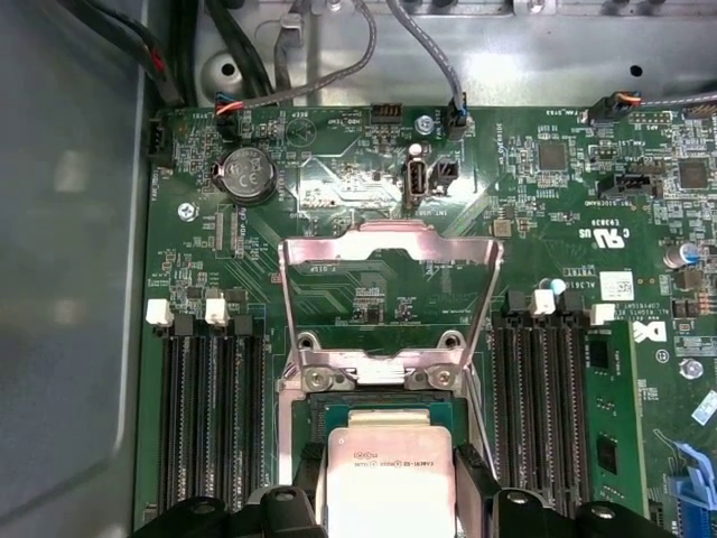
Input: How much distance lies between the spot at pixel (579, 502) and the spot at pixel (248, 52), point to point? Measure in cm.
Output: 22.7 cm
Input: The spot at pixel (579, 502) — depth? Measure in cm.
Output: 16.0 cm
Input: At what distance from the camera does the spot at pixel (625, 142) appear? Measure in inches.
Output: 7.1 in
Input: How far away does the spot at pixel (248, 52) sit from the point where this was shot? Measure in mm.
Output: 196 mm
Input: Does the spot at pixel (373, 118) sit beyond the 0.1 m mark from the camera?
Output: Yes
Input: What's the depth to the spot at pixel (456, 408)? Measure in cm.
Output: 16.4 cm
